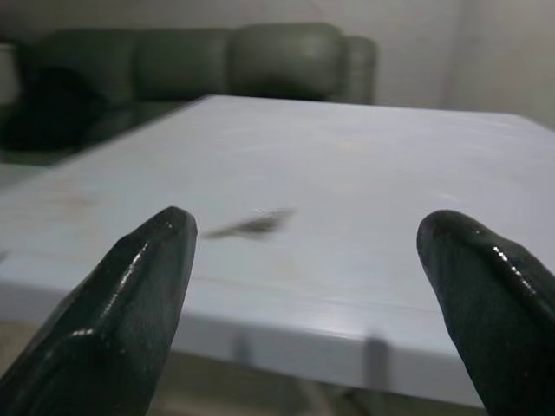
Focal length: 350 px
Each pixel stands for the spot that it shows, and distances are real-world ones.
The estimated distance from the spot at (x=257, y=267) to the spot at (x=331, y=376) is 3.6 inches.
From the camera's viewpoint, the farther of the spot at (x=535, y=269) and the spot at (x=331, y=376) is the spot at (x=331, y=376).
The range from the camera to the spot at (x=107, y=308) is 2.4 inches.
Between the spot at (x=460, y=268) and the spot at (x=257, y=267), the one that lies farther from the camera is the spot at (x=257, y=267).
Seen from the camera, the spot at (x=415, y=376) lies at a depth of 8.0 inches.
